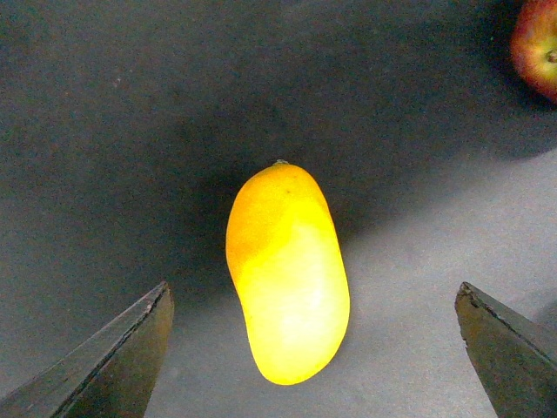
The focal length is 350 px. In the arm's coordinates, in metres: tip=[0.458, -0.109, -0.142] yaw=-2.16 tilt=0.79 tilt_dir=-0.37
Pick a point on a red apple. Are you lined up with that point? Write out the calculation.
Red apple: at (534, 35)
Going straight down, the gripper lands at: (324, 294)
Offset right in the image ≈ 0.111 m
Offset up in the image ≈ 0.133 m
Image right, in the arm's axes = (cos(yaw), sin(yaw)) = (cos(-2.16), sin(-2.16)) = (-0.556, -0.831)
Image up, in the arm's axes = (-sin(yaw), cos(yaw)) = (0.831, -0.556)
Move = offset right × image right + offset up × image up = 0.111 × (-0.556, -0.831) + 0.133 × (0.831, -0.556) = (0.049, -0.166) m
Target = tip + move = (0.458, -0.109) + (0.049, -0.166) = (0.507, -0.275) m
Distance to move = √(0.049² + (-0.166)²) = 0.173 m
Lined up (within 0.02 m)? 0.173 ≥ 0.02, so no
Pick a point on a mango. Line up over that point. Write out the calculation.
Mango: at (283, 248)
Going straight down, the gripper lands at: (324, 294)
Offset right in the image ≈ -0.019 m
Offset up in the image ≈ 0.022 m
Image right, in the arm's axes = (cos(yaw), sin(yaw)) = (cos(-2.16), sin(-2.16)) = (-0.556, -0.831)
Image up, in the arm's axes = (-sin(yaw), cos(yaw)) = (0.831, -0.556)
Move = offset right × image right + offset up × image up = -0.019 × (-0.556, -0.831) + 0.022 × (0.831, -0.556) = (0.029, 0.004) m
Target = tip + move = (0.458, -0.109) + (0.029, 0.004) = (0.487, -0.105) m
Distance to move = √(0.029² + 0.004²) = 0.029 m
Already lined up (within 0.02 m)? 0.029 ≥ 0.02, so no
